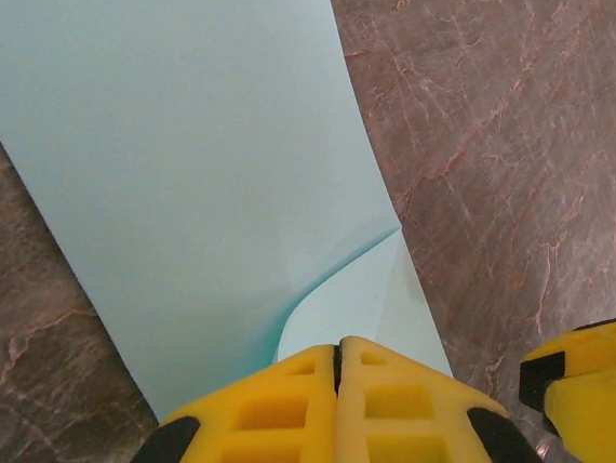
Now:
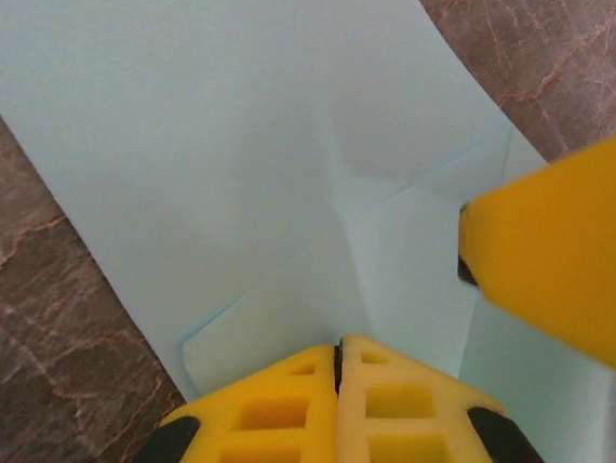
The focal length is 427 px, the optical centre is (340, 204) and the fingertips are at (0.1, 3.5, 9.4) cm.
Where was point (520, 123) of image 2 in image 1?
[430, 198]
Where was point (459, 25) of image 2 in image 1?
[382, 123]
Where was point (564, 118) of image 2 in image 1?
[466, 188]
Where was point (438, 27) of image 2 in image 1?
[365, 126]
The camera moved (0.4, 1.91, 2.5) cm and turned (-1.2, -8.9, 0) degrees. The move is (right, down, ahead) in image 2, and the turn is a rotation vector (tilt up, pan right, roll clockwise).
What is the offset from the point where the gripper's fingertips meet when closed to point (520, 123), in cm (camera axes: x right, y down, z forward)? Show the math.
Same point in image 1: (430, 198)
Lens distortion: small
Corrected for the turn = (430, 198) rotated by (1.2, 8.9, 0) degrees = (502, 189)
Shift in y = 189 − 123 = 66 px
Pixels from centre = 189 − 204 = -15 px
Depth = (focal length × move down − pixels from centre × move ahead) ÷ shift = (427 × 1.91 − (-15) × 2.5) ÷ 66 = (815.57 − (-37.5)) ÷ 66 = 853.07 ÷ 66 = 12.9 cm
Right of the camera = (x − centre x) × depth ÷ focal length = (520 − 340) × 12.9 ÷ 427 = 5.4 cm
Down from the camera = (y − centre y) × depth ÷ focal length = (123 − 204) × 12.9 ÷ 427 = -2.4 cm
From the fingertips = (right, down, depth) − fingertips = (5.4, -2.4, 12.9) − (0.1, 3.5, 9.4) = (5.3, -5.9, 3.5) cm
Is that point where the fingertips would close? no
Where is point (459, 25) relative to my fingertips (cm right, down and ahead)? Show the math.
Same point in image 1: (382, 123)
Lens distortion: small
Corrected for the turn = (382, 123) rotated by (1.2, 8.9, 0) degrees = (451, 111)
Shift in y = 111 − 25 = 86 px
Pixels from centre = 111 − 204 = -93 px
Depth = (focal length × move down − pixels from centre × move ahead) ÷ shift = (427 × 1.91 − (-93) × 2.5) ÷ 86 = (815.57 − (-232.5)) ÷ 86 = 1048.07 ÷ 86 = 12.2 cm
Right of the camera = (x − centre x) × depth ÷ focal length = (459 − 340) × 12.2 ÷ 427 = 3.4 cm
Down from the camera = (y − centre y) × depth ÷ focal length = (25 − 204) × 12.2 ÷ 427 = -5.1 cm
From the fingertips = (right, down, depth) − fingertips = (3.4, -5.1, 12.2) − (0.1, 3.5, 9.4) = (3.3, -8.6, 2.8) cm
Is that point where the fingertips would close? no
